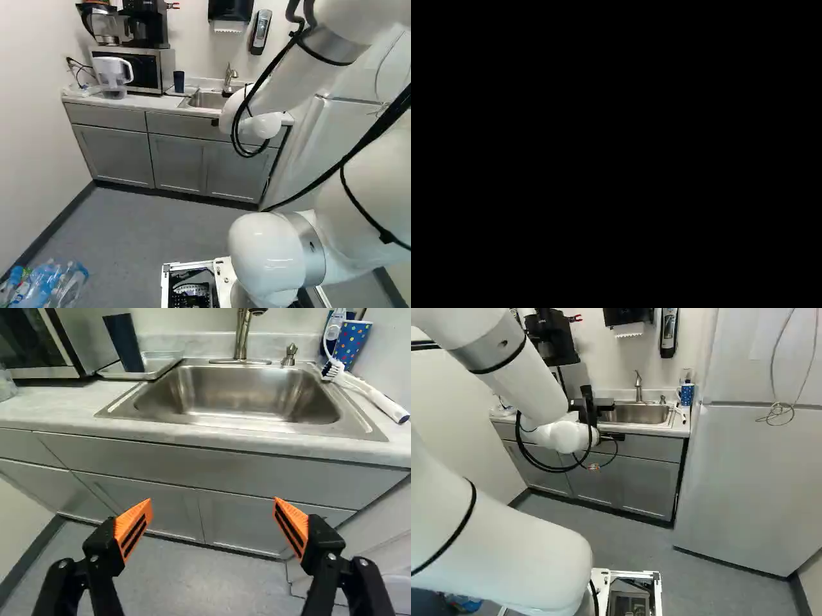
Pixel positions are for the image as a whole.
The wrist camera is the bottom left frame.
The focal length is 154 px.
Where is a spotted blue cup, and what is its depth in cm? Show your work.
Pixel: (352, 341)
Endpoints: (337, 339), (363, 347)
Apparent size = sqrt((363 - 337)**2 + (347 - 339)**2) = 27 px
True size ~ 8.8 cm
Distance from the camera = focal length * true size / apparent size = 154 * 8.8 / 27 = 50.2 cm
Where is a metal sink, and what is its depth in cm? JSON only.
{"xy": [241, 394], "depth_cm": 68.4}
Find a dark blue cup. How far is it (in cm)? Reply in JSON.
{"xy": [123, 344], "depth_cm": 49.9}
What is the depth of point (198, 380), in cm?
67.9
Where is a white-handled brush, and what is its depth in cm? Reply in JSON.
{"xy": [379, 401], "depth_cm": 35.3}
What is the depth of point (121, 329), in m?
0.470
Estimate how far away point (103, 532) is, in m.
0.117
